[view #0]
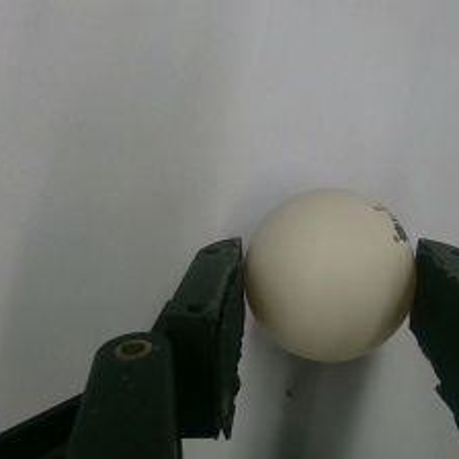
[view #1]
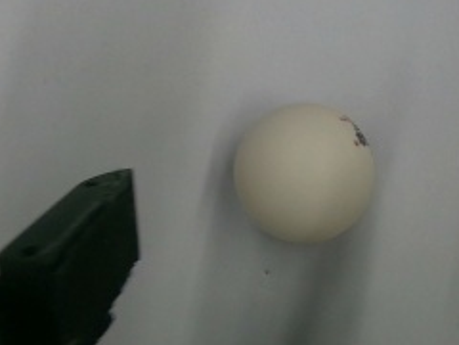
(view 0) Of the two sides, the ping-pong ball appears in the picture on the right.
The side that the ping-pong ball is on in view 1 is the right.
